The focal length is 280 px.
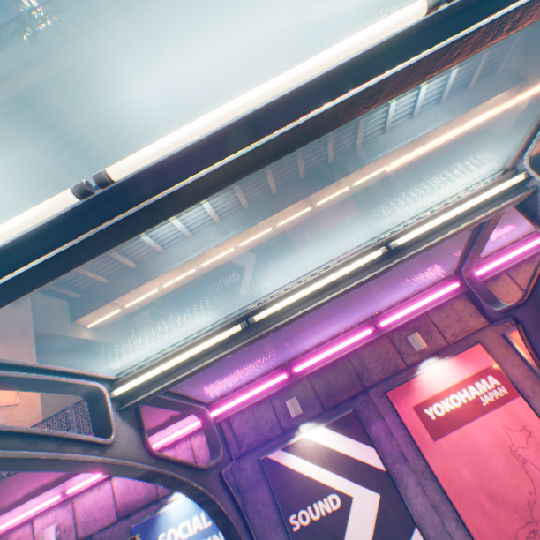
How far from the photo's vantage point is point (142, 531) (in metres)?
7.07

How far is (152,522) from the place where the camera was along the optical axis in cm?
709

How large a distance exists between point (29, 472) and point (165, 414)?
4.39 metres

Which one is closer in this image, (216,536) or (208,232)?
(216,536)

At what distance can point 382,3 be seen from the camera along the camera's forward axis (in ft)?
33.2

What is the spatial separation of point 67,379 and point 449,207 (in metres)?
5.88

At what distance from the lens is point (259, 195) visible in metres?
15.8

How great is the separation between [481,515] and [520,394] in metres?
2.71

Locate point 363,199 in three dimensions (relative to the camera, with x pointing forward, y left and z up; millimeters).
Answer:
(32402, -10855, 8092)

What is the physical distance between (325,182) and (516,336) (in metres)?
11.0

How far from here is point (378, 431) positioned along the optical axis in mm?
6906

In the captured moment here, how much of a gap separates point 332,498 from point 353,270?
5682 mm

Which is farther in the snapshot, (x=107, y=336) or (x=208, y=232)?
(x=107, y=336)

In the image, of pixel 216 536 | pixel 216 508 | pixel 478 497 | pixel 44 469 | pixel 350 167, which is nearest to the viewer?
pixel 44 469

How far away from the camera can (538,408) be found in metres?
6.46

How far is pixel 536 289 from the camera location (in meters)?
4.98

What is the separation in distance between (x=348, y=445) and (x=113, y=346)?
673 inches

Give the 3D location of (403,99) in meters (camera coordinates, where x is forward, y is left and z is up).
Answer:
(14.32, -6.84, 8.73)

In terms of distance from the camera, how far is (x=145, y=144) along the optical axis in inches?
417

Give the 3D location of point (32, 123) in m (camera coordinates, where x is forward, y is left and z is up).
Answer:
(8.72, 7.32, 4.50)

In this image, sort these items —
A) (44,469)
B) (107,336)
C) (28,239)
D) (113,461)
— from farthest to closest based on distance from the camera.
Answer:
(107,336)
(113,461)
(44,469)
(28,239)

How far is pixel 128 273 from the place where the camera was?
15785mm

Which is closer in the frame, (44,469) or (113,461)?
(44,469)
